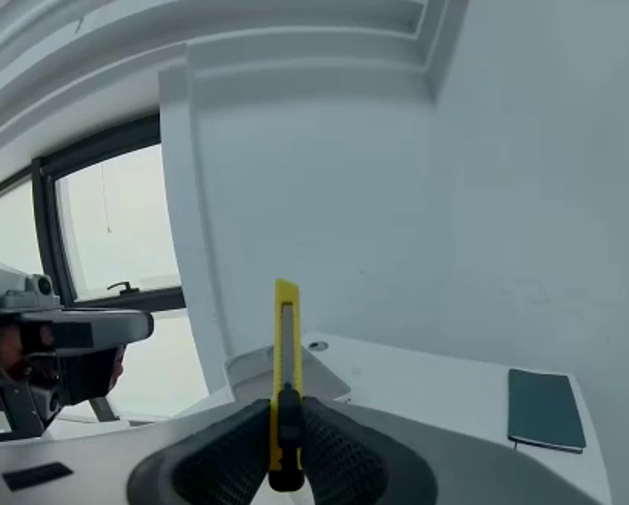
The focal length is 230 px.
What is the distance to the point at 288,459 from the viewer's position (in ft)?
0.271

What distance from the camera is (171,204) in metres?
0.681

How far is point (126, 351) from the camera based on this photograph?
3.148 feet

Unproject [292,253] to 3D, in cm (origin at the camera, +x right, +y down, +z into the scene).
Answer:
(-7.4, 0.2, 80.2)

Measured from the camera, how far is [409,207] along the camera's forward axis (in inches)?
33.85

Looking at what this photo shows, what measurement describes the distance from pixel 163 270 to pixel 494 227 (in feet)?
4.470

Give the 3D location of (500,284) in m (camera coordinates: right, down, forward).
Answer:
(0.599, 0.084, 0.645)

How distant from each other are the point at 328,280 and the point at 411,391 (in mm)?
469

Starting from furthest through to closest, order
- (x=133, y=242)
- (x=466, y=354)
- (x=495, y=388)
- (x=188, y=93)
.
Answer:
1. (x=133, y=242)
2. (x=466, y=354)
3. (x=188, y=93)
4. (x=495, y=388)

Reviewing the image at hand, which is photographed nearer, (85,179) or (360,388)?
(360,388)

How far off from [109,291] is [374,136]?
56.06 inches

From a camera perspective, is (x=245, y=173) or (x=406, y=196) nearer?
(x=245, y=173)

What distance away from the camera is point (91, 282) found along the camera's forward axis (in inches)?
36.20

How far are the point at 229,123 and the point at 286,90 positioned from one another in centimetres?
23.7

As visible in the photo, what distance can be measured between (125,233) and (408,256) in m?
1.286

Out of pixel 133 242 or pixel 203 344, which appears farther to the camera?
pixel 133 242

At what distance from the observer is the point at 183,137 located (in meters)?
0.674

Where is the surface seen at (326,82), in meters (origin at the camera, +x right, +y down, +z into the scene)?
(0.055, -0.632, 0.785)

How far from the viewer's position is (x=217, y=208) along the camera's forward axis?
747mm

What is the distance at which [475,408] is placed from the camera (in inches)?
13.81

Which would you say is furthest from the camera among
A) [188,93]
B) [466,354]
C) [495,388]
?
[466,354]

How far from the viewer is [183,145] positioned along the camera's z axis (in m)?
0.677

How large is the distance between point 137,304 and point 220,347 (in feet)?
1.871
